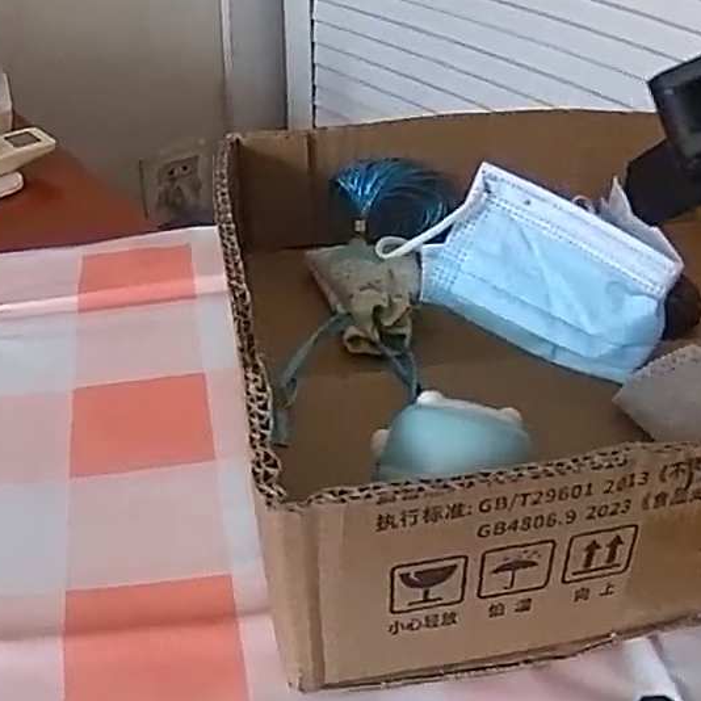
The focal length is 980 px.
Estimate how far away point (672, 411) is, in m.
0.327
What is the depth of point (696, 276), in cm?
42.5
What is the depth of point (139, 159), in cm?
104.7
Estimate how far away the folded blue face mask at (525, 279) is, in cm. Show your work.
Physical span ≈ 5.9 cm
Edge pixels: (498, 338), (564, 198)
Span in pixels = sqrt((564 - 498)^2 + (338 - 198)^2) = 155 px
Distance = focal length * physical span / span in pixels = 980 * 5.9 / 155 = 37.3 cm
